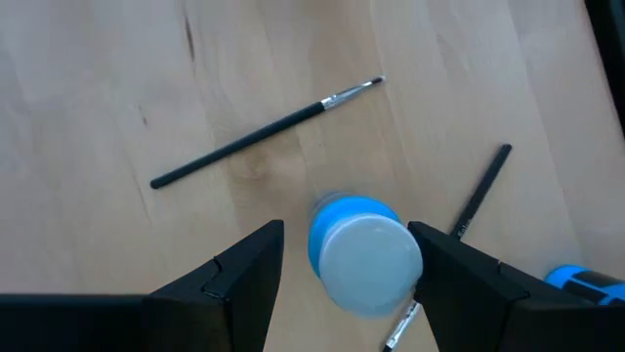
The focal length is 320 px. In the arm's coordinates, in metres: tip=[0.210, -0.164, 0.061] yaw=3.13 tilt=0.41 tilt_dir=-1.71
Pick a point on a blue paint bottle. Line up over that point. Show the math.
Blue paint bottle: at (363, 256)
Where the gripper would land: (344, 234)
Gap right in the image ≈ 0.001 m
Gap up in the image ≈ -0.003 m
Image right, in the arm's axes = (cos(yaw), sin(yaw)) = (cos(3.13), sin(3.13)) = (-1.000, 0.012)
Image up, in the arm's axes = (-sin(yaw), cos(yaw)) = (-0.012, -1.000)
Move = gap right * image right + gap up * image up = 0.001 * (-1.000, 0.012) + (-0.003) * (-0.012, -1.000) = (-0.001, 0.003) m
Goal = tip + move = (0.210, -0.164) + (-0.001, 0.003) = (0.209, -0.161) m
Length of the move = sqrt((-0.001)^2 + 0.003^2) = 0.003 m
Lined up before the move (within 0.02 m)? 0.003 < 0.02, so yes
